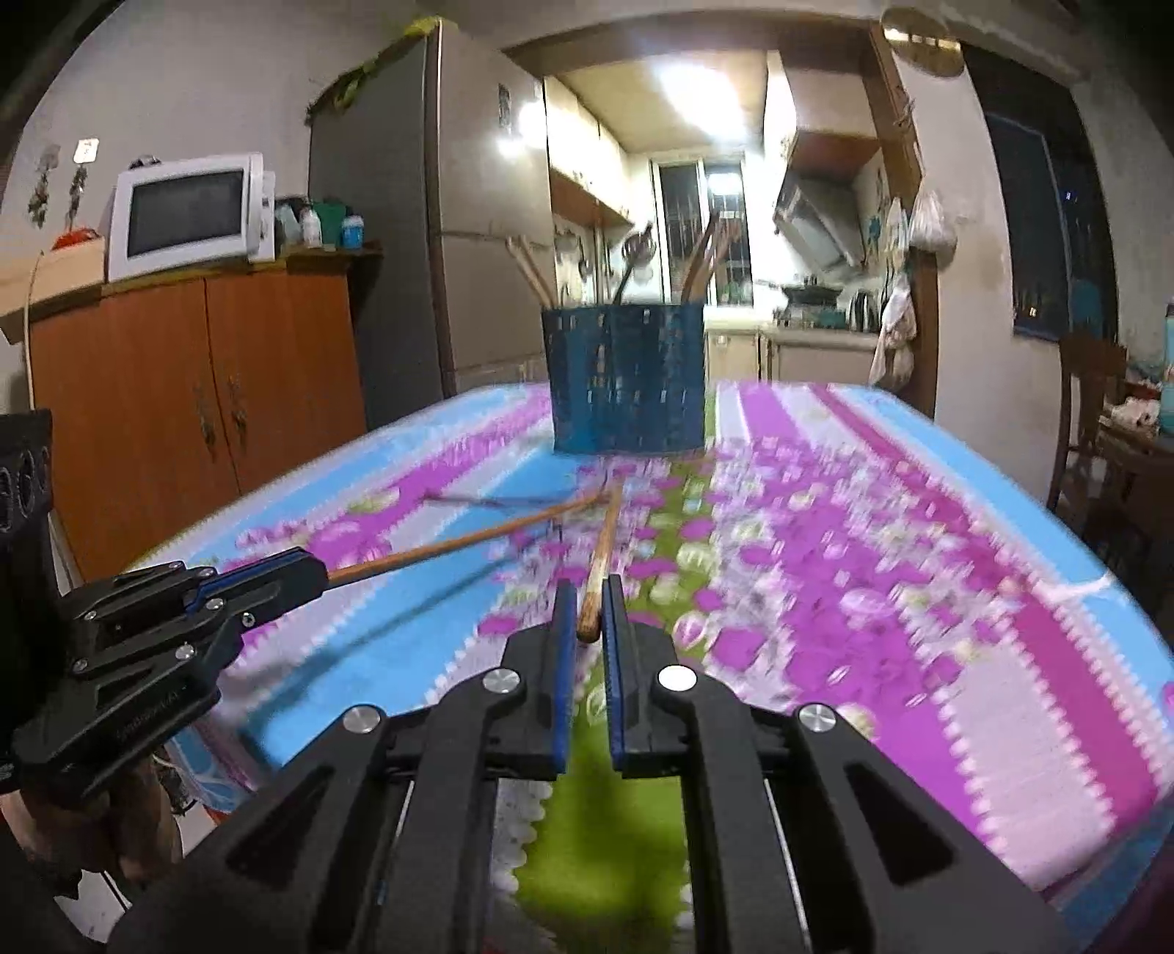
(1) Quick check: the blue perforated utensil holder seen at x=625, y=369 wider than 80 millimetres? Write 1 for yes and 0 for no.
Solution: 1
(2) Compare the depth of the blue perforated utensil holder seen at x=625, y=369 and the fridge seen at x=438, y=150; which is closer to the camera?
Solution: The blue perforated utensil holder
